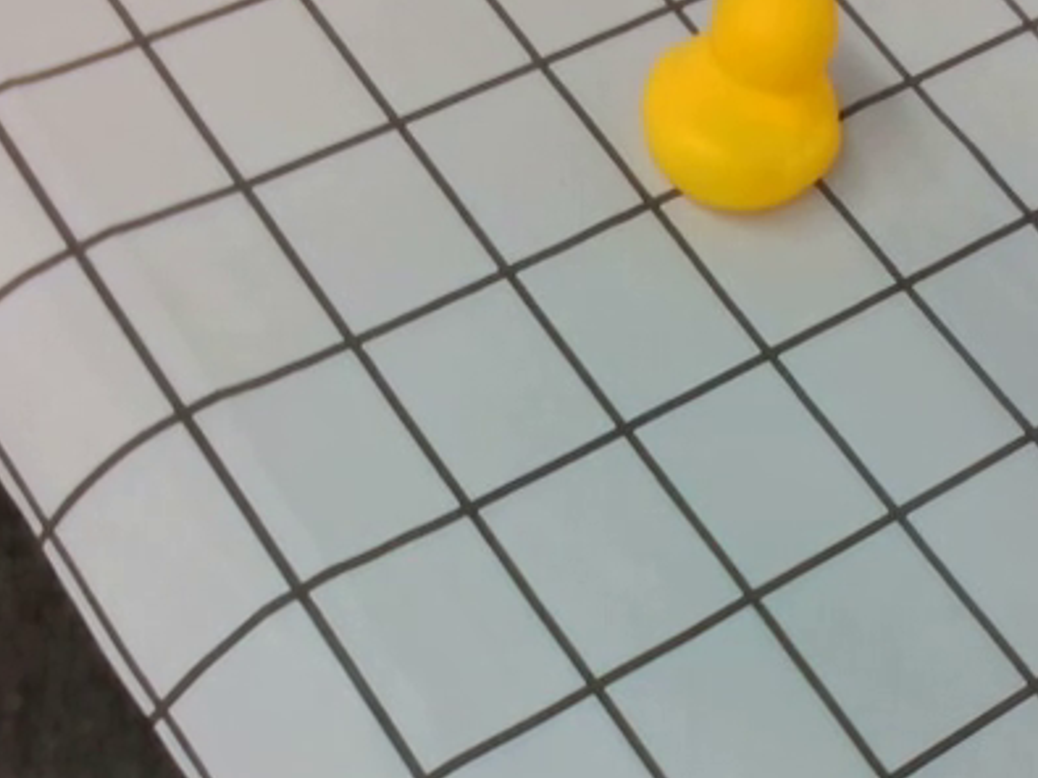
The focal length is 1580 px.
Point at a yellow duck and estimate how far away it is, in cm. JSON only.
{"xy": [747, 101], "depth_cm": 35.8}
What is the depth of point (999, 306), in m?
0.375
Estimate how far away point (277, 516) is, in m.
0.330
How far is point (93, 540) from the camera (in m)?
0.329
